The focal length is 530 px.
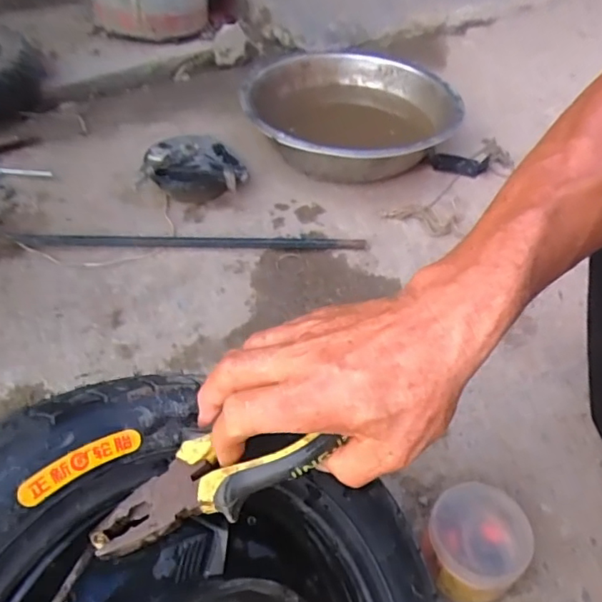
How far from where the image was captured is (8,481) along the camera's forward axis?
0.272 m

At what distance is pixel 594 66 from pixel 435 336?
1565 millimetres

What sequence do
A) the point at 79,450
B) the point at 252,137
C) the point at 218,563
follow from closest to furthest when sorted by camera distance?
1. the point at 79,450
2. the point at 218,563
3. the point at 252,137

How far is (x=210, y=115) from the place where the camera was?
1028mm

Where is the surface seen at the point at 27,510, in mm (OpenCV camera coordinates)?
(-141, 108, 272)

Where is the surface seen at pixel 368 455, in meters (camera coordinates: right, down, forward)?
(0.036, 0.082, 0.282)

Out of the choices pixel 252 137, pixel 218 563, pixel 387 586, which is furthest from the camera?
pixel 252 137

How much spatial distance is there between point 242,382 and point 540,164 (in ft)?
0.682

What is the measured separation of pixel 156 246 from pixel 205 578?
21.44 inches

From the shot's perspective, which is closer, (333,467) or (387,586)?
(333,467)

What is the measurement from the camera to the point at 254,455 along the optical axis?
0.300m

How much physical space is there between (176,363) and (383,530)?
1.103 feet

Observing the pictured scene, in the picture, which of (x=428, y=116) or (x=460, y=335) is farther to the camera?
(x=428, y=116)

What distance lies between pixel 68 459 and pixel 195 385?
3.57 inches

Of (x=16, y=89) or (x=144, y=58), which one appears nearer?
(x=16, y=89)

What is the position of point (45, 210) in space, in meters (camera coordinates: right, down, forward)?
(-0.407, -0.144, 0.840)

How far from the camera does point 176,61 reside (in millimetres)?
1298

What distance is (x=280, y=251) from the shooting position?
776 mm

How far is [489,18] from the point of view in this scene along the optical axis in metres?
1.549

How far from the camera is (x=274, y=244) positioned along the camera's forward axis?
0.784m

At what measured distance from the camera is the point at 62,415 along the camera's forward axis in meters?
0.300

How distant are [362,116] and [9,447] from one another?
3.084 feet

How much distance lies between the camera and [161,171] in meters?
0.840
